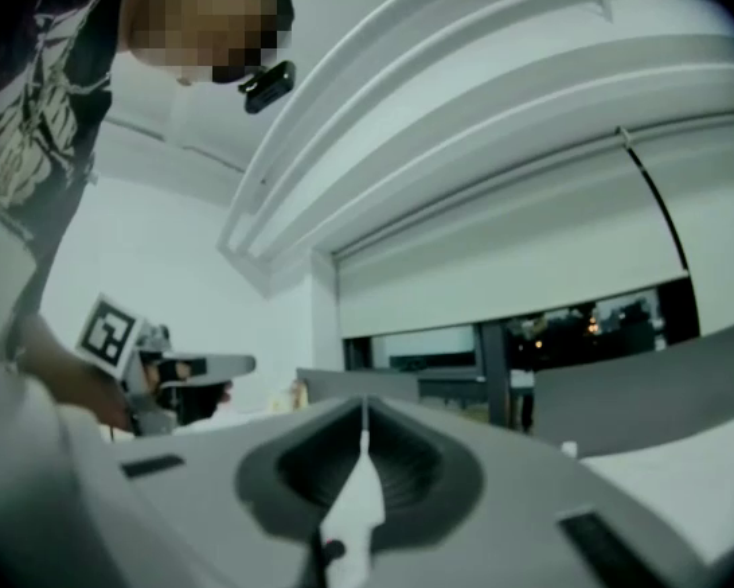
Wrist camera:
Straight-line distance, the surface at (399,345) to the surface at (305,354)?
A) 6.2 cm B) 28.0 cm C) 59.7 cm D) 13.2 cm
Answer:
C
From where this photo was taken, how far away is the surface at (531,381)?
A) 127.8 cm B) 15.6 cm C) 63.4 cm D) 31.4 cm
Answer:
C
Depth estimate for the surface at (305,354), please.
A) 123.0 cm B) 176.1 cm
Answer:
A
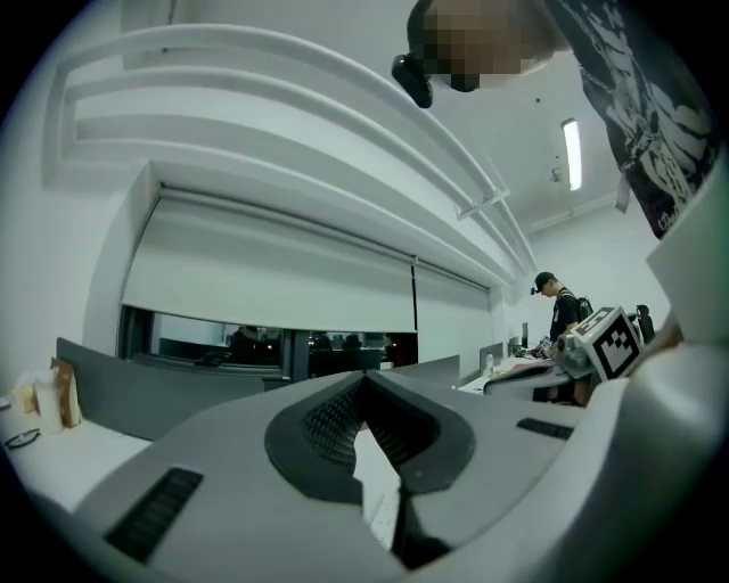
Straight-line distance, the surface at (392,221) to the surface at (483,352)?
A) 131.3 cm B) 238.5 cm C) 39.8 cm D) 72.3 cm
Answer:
A
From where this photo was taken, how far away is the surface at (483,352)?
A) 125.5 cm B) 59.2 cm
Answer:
A
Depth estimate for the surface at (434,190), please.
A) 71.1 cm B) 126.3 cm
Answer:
B
